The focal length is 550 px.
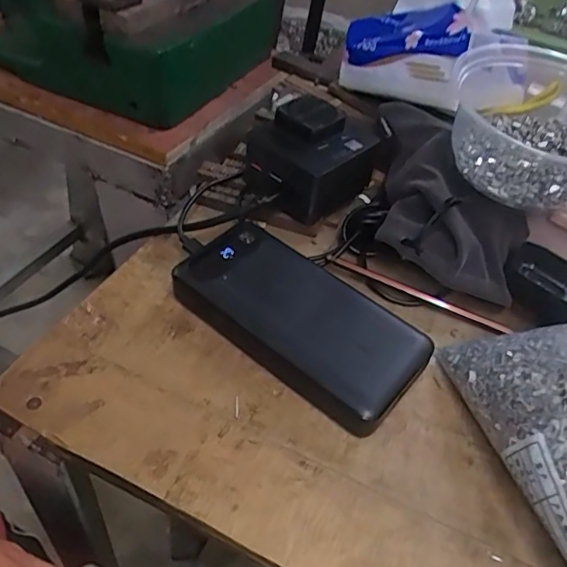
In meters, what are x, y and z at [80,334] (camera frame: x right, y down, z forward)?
(-0.123, 0.031, 0.333)

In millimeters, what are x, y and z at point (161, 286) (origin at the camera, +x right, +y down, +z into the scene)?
(-81, 2, 366)

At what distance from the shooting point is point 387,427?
0.308 m

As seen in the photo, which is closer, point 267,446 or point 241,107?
point 267,446

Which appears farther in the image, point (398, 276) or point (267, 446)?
point (398, 276)

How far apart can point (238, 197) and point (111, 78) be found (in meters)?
0.224

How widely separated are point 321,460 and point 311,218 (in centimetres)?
19.0

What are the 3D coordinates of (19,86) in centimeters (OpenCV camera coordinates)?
(-28.7, -21.4, 59.6)

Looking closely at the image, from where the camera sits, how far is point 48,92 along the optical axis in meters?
0.577

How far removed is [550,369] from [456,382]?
0.061m

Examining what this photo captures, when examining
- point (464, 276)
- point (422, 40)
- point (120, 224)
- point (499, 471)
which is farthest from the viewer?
point (120, 224)

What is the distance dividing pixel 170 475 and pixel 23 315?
3.674 feet

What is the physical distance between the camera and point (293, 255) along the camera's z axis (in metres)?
0.361

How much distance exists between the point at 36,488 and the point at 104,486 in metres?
0.135

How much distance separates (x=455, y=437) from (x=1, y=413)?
0.821 feet

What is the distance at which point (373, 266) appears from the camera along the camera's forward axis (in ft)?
1.285

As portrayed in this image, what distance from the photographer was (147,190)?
0.577 m

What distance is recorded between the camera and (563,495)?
0.242 meters

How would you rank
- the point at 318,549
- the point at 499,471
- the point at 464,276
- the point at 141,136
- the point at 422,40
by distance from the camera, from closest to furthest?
the point at 318,549, the point at 499,471, the point at 464,276, the point at 422,40, the point at 141,136

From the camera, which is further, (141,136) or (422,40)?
(141,136)

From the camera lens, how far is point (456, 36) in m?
0.410

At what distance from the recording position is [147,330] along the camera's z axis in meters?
0.341

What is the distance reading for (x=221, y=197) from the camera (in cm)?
43.2
